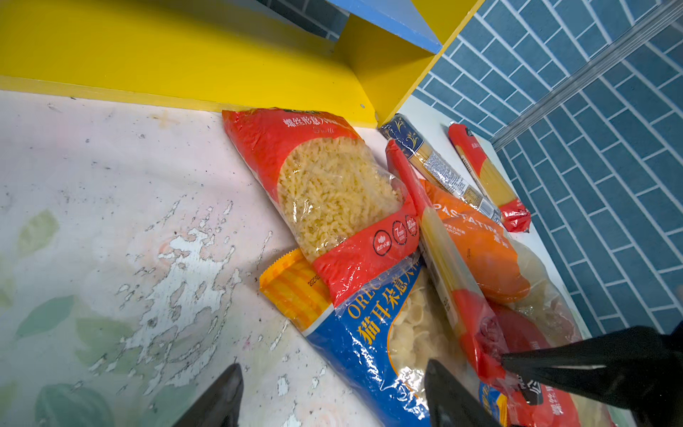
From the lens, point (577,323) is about 519 millimeters away.
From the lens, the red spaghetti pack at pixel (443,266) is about 218 millimeters away.
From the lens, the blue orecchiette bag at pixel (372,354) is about 187 millimeters away.
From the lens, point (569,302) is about 545 millimeters away.
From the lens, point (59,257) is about 158 millimeters away.
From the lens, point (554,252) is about 648 millimeters away.
